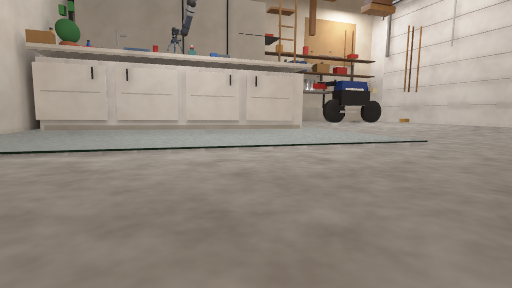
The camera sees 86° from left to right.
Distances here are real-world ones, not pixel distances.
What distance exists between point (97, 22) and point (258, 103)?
3.012 meters

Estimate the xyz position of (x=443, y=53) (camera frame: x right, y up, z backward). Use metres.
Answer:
(4.953, 2.390, -7.305)

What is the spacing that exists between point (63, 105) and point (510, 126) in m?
8.136

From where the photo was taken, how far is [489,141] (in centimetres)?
268.7

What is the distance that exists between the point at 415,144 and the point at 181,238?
2331mm

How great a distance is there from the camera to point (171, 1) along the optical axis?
477.8cm

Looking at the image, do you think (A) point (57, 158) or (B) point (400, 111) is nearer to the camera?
(A) point (57, 158)

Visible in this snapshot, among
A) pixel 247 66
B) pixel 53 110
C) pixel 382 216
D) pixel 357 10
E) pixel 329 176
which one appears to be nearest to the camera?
pixel 382 216

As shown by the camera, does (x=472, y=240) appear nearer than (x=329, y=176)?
Yes

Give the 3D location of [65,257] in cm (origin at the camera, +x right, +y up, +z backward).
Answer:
(-32.4, -19.3, -47.1)

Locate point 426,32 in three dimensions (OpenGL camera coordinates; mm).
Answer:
(4781, 3126, -7754)

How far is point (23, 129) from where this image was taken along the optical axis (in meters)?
2.977

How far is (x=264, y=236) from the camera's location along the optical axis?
0.561 m

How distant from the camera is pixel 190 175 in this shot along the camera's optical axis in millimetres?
1089

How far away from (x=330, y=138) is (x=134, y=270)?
2.328 meters

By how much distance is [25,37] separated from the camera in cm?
307.4

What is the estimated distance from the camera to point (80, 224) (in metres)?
0.608

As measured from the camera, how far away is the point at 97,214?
667 millimetres

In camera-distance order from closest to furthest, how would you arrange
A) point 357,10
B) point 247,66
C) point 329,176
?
point 329,176 < point 247,66 < point 357,10

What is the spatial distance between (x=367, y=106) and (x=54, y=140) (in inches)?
298.03

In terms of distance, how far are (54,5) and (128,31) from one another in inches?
39.67

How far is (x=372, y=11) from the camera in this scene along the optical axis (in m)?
8.001

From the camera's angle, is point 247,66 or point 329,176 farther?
point 247,66
